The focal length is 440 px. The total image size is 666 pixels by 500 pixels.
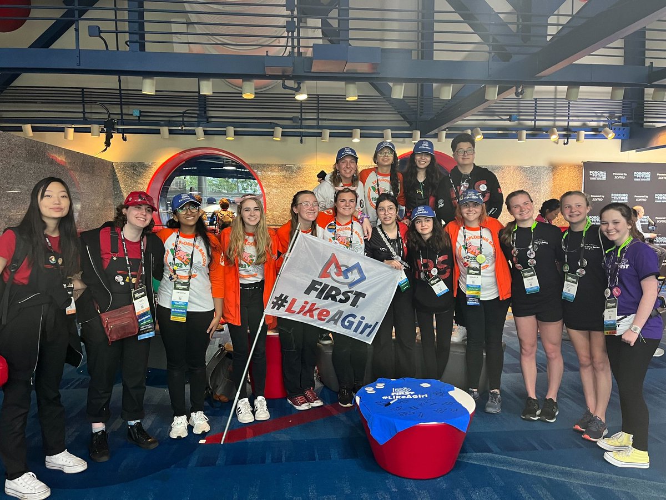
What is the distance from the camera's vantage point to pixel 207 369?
3.69 metres

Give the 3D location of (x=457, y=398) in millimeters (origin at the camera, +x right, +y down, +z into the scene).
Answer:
(775, 923, 2752)

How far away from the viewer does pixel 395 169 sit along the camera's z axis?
12.5ft

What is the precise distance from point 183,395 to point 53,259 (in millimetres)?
1254

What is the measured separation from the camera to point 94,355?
2.76 meters

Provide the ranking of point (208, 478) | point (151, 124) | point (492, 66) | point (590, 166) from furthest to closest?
point (590, 166) → point (151, 124) → point (492, 66) → point (208, 478)

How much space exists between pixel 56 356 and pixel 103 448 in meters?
0.69

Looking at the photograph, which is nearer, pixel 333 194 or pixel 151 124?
pixel 333 194

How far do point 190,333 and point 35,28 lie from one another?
903 centimetres

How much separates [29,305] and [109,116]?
666 cm

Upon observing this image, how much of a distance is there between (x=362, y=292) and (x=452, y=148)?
1562 millimetres

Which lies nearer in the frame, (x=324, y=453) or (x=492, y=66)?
(x=324, y=453)

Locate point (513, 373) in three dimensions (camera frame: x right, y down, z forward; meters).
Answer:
(1.75, 1.20, 4.31)

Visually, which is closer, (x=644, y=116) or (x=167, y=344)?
(x=167, y=344)

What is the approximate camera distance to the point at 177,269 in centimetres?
296

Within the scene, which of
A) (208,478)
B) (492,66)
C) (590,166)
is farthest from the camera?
(590,166)

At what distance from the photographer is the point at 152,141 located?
8898mm

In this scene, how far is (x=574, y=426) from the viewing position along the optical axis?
319cm

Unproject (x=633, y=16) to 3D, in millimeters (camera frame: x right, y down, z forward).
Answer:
(2143, -1660, 3156)

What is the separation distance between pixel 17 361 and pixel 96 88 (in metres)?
6.91

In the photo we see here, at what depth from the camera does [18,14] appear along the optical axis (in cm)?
805

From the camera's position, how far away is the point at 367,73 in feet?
15.0

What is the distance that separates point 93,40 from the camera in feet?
29.7
